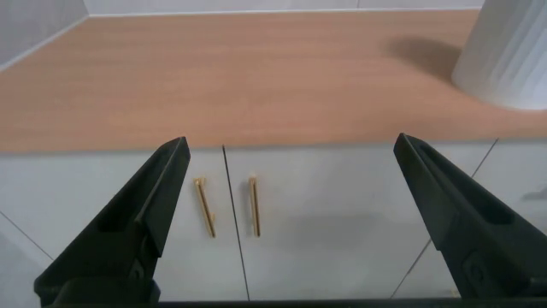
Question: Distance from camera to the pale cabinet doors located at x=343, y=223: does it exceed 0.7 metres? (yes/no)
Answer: No

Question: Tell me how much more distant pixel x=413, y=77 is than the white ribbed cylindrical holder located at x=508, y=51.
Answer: Around 0.111 metres

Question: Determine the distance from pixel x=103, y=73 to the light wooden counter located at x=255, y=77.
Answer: Around 0.277 metres

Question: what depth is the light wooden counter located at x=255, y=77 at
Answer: Around 0.484 metres

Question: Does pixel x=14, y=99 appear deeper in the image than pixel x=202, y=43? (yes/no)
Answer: No

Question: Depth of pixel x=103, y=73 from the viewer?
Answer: Around 0.497 metres

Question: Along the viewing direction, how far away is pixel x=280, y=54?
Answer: Around 0.564 metres

